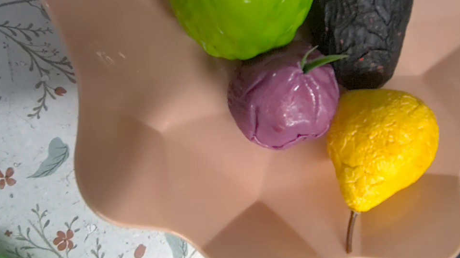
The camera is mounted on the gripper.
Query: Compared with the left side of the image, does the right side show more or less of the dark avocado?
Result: more
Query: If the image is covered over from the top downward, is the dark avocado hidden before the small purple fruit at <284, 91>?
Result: yes
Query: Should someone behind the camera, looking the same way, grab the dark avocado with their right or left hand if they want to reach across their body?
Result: left
